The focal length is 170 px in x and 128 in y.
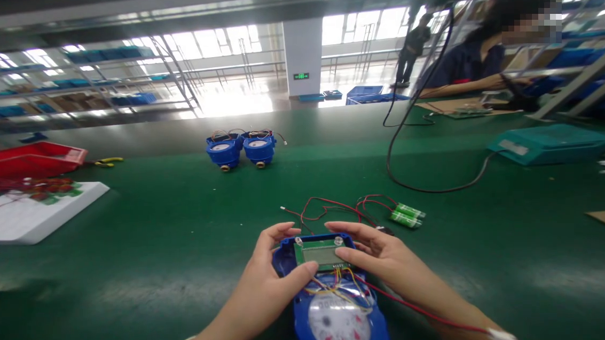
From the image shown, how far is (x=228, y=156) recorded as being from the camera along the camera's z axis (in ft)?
1.583

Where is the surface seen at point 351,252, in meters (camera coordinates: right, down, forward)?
(0.054, 0.126, 0.207)

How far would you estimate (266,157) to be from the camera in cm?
51.6

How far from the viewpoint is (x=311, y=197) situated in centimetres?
41.7

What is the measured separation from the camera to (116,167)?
1.830ft

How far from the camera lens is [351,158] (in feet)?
1.868

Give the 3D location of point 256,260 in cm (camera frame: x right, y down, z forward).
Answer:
(-5.4, 13.7, 19.3)

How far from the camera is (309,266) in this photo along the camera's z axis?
196mm

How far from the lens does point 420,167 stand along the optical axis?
51.1 centimetres

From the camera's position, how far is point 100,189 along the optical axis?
421 millimetres

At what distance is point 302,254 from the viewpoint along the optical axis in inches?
8.63
